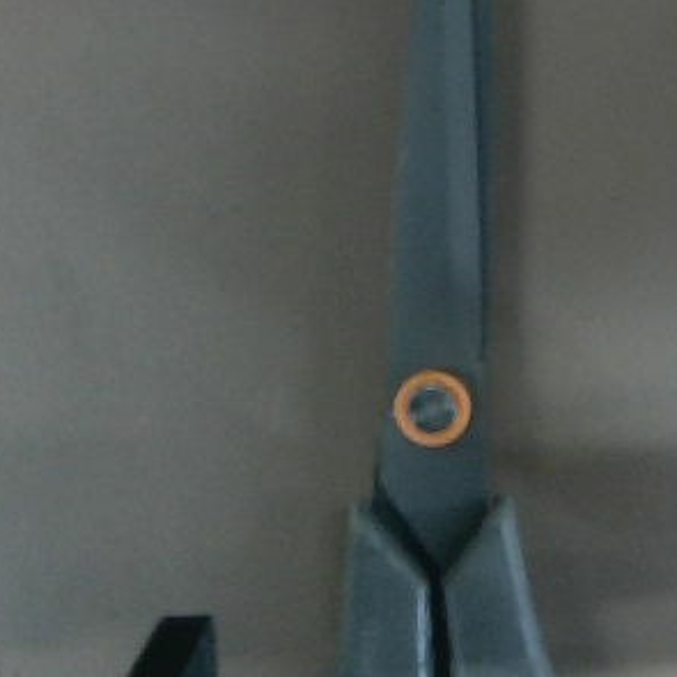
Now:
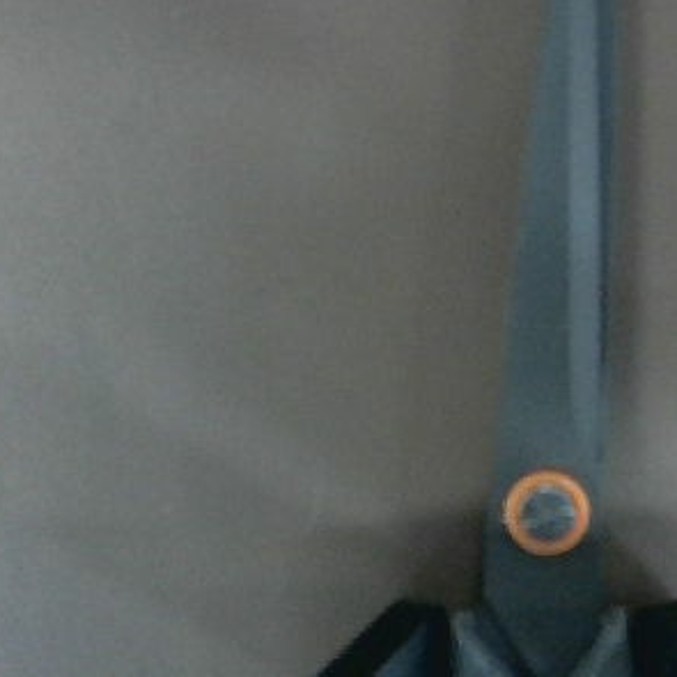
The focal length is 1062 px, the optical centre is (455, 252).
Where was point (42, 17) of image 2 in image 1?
out of view
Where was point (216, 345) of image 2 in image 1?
[177, 268]
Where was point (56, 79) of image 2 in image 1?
[18, 31]
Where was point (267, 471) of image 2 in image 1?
[229, 380]
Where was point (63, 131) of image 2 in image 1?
[27, 79]
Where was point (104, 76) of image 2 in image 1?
[61, 27]
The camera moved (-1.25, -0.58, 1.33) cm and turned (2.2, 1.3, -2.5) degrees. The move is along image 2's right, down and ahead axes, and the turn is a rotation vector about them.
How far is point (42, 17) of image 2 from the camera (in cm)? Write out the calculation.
Same point in image 1: out of view, so can't triangulate
Estimated depth ≈ 13.5 cm
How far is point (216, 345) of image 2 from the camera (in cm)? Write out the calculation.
Same point in image 1: (177, 268)
Lens distortion: small
Without the rotation = (177, 268) rotated by (-2.2, -1.3, 2.5) degrees = (149, 296)
Parallax in x = 149 − 216 = -67 px
Pixels from centre = 149 − 455 = -306 px
Depth = (focal length × move right − pixels from centre × move ahead) ÷ parallax = (1062 × (-1.25) − (-306) × 1.33) ÷ (-67) = (-1327.5 − (-406.98)) ÷ (-67) = -920.52 ÷ (-67) = 13.7 cm
